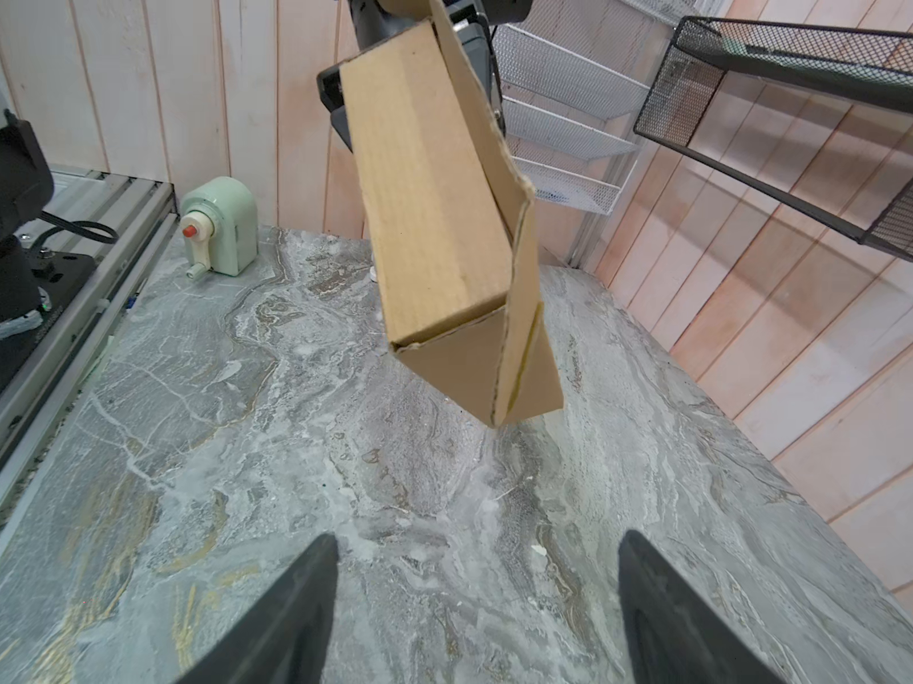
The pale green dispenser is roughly 82 millimeters across.
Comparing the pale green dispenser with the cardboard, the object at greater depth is the pale green dispenser.
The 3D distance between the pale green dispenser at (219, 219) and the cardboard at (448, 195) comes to 392 millimeters.
